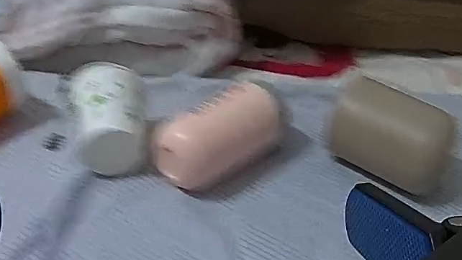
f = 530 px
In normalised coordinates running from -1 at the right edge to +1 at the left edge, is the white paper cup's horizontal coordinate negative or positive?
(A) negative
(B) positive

(B) positive

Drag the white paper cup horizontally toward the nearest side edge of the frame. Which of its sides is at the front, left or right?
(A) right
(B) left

(B) left

